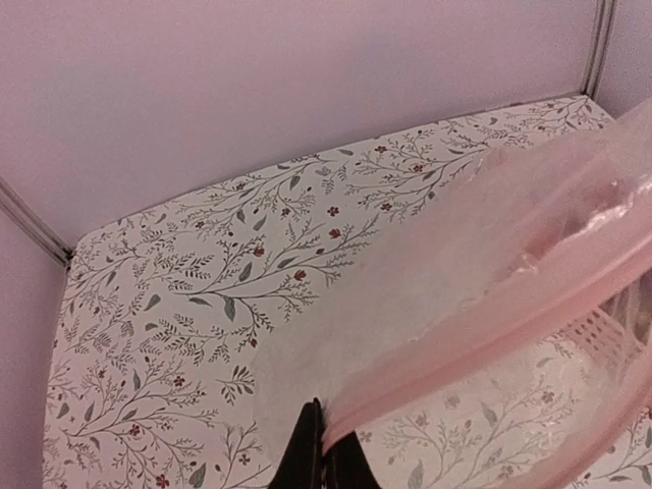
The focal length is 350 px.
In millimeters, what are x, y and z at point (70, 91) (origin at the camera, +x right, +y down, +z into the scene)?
(-369, -218, 384)

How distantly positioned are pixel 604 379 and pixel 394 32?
530mm

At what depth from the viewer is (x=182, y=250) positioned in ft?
1.644

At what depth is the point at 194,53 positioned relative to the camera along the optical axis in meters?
0.409

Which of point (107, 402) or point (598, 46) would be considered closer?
point (107, 402)

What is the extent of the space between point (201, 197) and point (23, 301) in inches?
15.37

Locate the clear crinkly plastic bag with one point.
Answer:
[530,234]

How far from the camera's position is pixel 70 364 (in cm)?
41.3

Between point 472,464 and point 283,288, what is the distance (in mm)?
294

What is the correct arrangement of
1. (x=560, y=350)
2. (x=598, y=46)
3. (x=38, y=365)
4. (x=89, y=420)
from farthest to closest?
(x=598, y=46) > (x=38, y=365) > (x=89, y=420) > (x=560, y=350)

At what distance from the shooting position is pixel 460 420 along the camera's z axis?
11.47 inches

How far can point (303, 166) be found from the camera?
55.7cm

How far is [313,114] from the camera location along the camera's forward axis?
1.741 feet

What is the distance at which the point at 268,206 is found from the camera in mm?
517

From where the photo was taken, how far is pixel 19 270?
0.464 m

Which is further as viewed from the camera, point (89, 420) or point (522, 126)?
point (522, 126)

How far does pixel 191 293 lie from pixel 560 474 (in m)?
0.491

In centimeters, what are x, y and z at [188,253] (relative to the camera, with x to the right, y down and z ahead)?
(-20.1, 2.0, 49.5)
